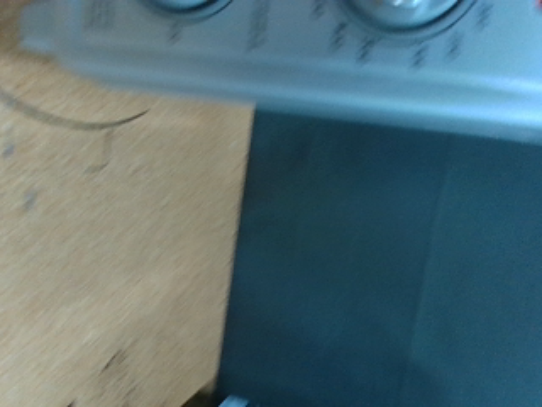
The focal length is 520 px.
So how far away from us is the point at (171, 189) in this picture, in centimeters? Answer in JSON.
=> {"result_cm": 39.6}
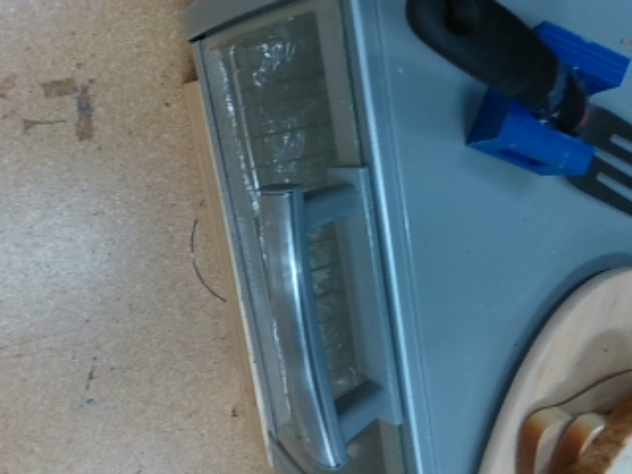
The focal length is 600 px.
So how far away from us is the point at (56, 392) in this picture, in centimeters? Answer in JSON.
=> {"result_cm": 47.2}
